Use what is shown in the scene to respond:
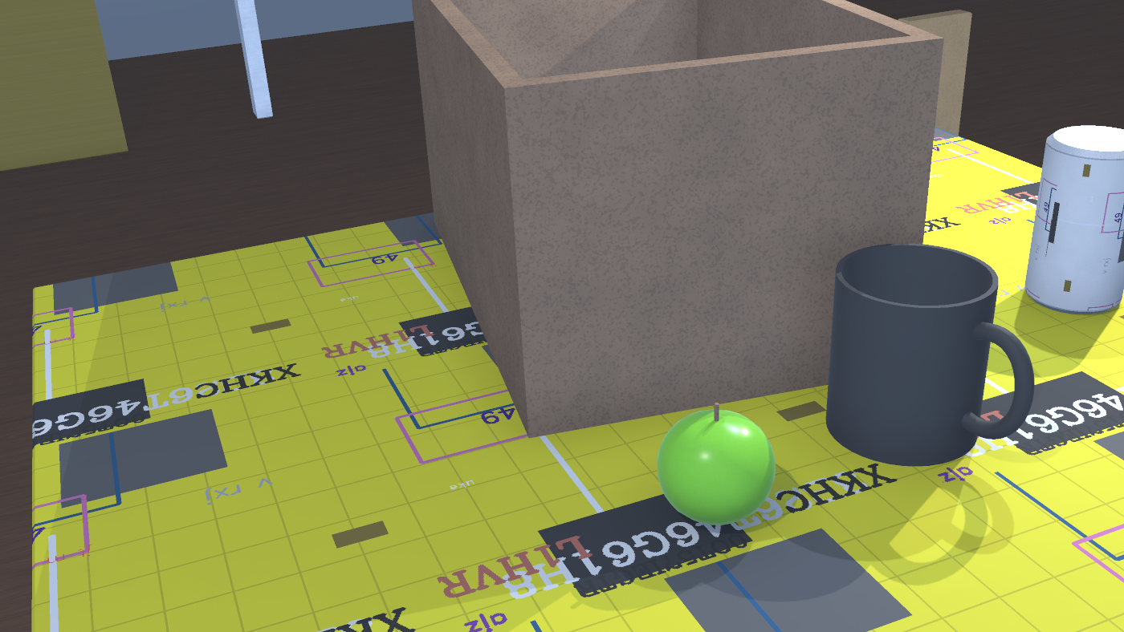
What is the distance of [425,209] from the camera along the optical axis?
10.179 ft

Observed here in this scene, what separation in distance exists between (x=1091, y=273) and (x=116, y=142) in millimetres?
3439

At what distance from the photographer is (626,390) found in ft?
2.317

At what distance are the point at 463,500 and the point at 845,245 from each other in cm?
28.0

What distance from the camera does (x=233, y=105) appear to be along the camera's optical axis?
163.33 inches

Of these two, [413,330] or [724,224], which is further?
[413,330]

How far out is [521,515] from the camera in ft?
2.075

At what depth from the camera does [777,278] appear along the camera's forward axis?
2.294 feet

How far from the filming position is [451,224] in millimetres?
916

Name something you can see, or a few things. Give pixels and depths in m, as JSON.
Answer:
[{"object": "can", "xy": [1079, 222], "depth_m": 0.784}]

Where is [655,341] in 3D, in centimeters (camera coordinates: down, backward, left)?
(1.5, -69.6, -5.7)

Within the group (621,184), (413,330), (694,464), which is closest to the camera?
(694,464)

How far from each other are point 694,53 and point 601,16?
0.094 metres

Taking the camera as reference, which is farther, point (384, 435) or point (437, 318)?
point (437, 318)

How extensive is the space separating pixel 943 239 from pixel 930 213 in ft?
0.191

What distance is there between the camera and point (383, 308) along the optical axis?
2.883ft

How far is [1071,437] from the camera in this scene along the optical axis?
676 mm

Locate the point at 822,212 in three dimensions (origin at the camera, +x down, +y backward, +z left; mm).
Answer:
(-63, -687, -157)
